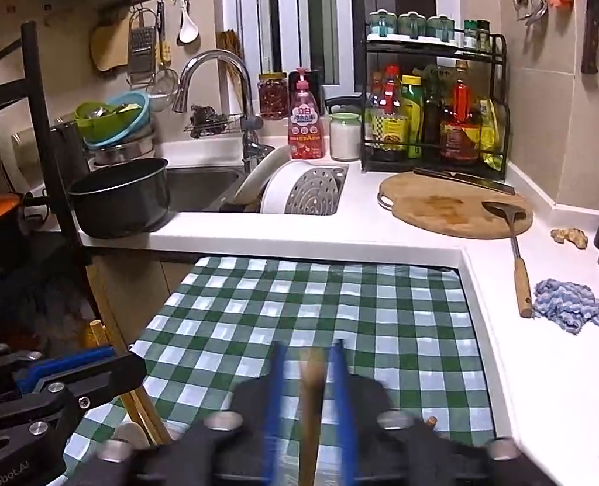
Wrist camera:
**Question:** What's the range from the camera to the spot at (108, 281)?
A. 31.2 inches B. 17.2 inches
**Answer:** A

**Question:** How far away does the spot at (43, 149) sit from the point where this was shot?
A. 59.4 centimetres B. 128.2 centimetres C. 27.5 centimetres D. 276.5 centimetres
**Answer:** A

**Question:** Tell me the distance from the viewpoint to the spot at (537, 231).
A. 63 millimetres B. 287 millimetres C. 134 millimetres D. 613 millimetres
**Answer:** D

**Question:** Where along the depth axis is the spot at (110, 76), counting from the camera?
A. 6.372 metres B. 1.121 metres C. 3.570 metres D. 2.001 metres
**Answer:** B

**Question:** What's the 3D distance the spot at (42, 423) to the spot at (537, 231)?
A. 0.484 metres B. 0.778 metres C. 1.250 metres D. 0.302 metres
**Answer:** B

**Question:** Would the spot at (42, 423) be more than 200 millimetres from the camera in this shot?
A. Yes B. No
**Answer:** B

